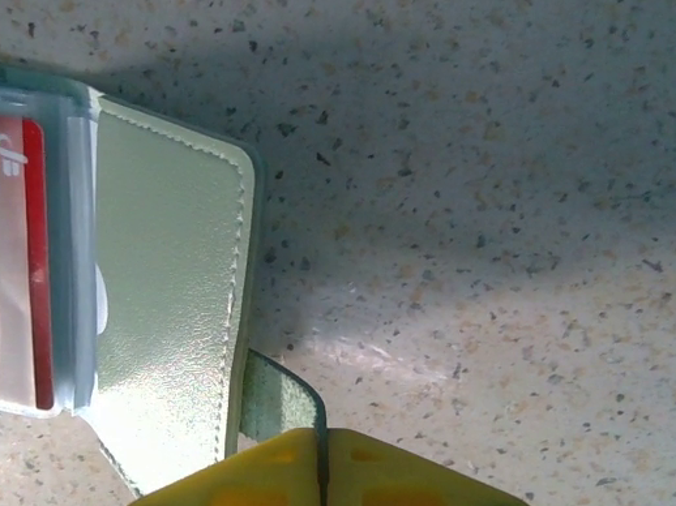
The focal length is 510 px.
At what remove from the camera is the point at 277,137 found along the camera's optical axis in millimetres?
130

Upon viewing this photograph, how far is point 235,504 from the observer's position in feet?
0.226

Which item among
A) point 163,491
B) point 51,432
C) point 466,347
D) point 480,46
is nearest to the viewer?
point 163,491

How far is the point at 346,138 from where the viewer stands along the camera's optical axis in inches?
5.05

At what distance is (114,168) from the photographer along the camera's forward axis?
131 millimetres

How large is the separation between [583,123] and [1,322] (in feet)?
0.525

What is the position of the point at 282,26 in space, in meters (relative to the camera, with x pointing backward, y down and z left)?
(-0.122, -0.054, 0.013)

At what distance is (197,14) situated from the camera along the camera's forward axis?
0.406 ft

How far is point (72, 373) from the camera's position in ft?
0.481

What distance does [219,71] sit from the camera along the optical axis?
0.127 meters

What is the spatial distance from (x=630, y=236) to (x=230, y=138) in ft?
0.333

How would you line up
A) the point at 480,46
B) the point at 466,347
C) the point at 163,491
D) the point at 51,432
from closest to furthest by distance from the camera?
the point at 163,491, the point at 480,46, the point at 466,347, the point at 51,432

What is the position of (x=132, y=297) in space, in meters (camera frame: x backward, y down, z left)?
(-0.137, 0.012, 0.056)

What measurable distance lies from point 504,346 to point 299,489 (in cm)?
8.8

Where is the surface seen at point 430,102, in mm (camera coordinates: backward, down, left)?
(-123, -36, -22)

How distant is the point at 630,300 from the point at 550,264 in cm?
2.3

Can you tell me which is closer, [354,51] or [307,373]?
[354,51]

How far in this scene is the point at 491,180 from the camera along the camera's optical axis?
0.417 ft

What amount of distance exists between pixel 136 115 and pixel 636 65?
0.117 metres

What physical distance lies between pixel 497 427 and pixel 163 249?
10.5 cm

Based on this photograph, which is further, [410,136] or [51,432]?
[51,432]

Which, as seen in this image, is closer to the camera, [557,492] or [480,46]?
[480,46]

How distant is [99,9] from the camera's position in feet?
0.414
